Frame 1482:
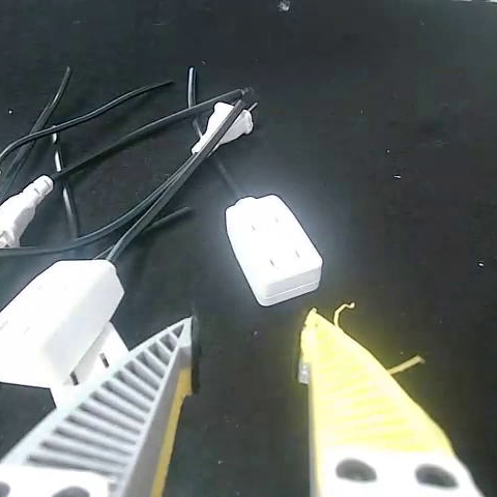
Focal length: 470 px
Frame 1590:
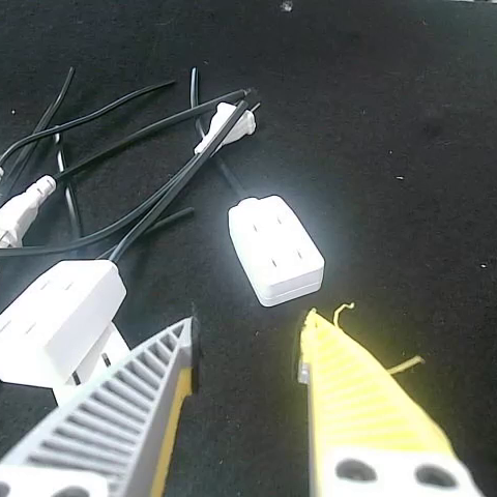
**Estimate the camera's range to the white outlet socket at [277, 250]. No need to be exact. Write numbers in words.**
Twenty-one centimetres

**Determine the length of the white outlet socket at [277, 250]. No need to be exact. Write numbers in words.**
Five centimetres

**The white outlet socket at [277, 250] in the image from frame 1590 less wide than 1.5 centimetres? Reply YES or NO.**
NO

